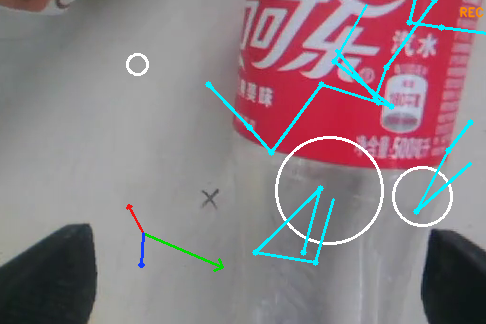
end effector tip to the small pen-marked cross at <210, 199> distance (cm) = 6.4
